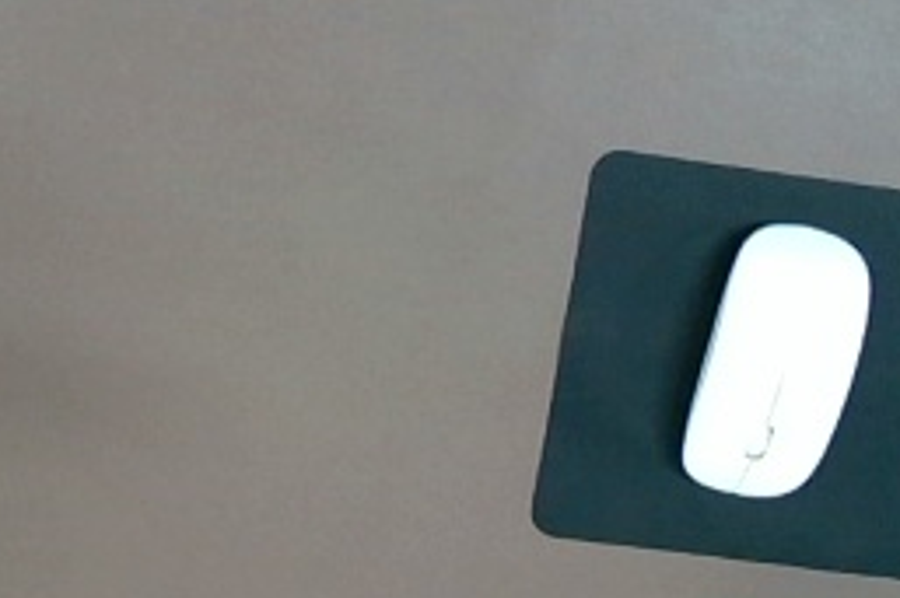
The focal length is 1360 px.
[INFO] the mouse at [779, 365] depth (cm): 53
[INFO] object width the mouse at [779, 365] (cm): 6
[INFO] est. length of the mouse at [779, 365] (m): 0.11
